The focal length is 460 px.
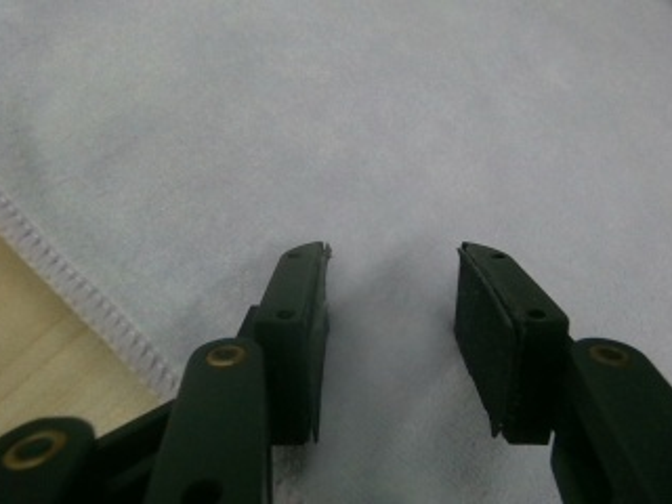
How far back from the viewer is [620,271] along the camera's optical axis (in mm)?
130

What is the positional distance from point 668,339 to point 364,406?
90 mm

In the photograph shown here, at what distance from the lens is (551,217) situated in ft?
0.44

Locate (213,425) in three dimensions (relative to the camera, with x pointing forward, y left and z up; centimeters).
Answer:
(5.5, 1.5, -2.1)

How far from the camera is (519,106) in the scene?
0.517ft

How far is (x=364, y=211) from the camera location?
11.6cm

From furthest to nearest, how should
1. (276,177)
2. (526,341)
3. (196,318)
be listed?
1. (276,177)
2. (196,318)
3. (526,341)

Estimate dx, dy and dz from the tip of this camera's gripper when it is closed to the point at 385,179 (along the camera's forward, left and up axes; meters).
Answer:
(0.011, -0.001, 0.027)

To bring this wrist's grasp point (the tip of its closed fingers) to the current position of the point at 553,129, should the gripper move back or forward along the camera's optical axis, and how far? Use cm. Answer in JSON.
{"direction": "forward", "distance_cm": 4.3}

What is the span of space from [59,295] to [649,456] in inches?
4.58

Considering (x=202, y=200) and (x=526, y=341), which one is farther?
(x=202, y=200)

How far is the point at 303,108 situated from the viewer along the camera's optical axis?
131 millimetres

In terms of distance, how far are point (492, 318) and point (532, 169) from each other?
0.272 ft

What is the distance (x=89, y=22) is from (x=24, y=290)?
0.242ft

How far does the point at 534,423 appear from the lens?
0.238 feet

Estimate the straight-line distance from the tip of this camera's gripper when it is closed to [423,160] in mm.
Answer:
41

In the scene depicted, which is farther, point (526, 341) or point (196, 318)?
point (196, 318)

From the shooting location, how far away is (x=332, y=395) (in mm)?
93

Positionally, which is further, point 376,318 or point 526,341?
point 376,318

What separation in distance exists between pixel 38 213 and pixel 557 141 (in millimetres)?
152

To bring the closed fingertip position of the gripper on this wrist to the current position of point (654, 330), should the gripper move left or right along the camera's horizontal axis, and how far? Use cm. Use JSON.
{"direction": "right", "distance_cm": 7.4}

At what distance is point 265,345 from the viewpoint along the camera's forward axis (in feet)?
0.23

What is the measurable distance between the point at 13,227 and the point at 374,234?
8.2cm

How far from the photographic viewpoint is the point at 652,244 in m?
0.14

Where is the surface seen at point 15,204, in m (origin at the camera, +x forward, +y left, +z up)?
(0.098, 0.068, 0.010)

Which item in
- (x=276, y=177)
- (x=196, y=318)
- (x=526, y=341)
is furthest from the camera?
(x=276, y=177)

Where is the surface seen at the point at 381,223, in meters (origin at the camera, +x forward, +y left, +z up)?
(0.114, -0.011, 0.007)
